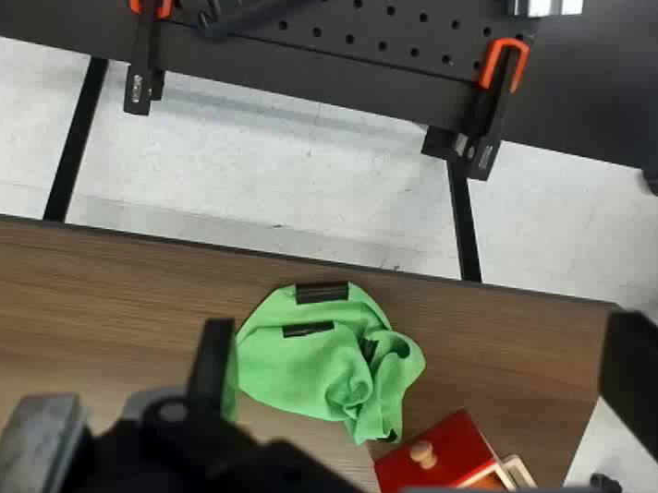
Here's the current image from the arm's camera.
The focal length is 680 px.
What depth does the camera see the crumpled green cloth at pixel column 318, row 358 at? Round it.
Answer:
The camera is 65 cm from the crumpled green cloth at pixel column 318, row 358.
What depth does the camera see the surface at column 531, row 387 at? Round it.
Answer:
The camera is 71 cm from the surface at column 531, row 387.
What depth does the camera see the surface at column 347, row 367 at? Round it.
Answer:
The camera is 64 cm from the surface at column 347, row 367.
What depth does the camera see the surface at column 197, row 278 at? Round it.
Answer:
The camera is 62 cm from the surface at column 197, row 278.
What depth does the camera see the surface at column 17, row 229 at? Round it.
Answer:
The camera is 59 cm from the surface at column 17, row 229.
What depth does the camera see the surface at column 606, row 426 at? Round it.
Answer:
The camera is 164 cm from the surface at column 606, row 426.
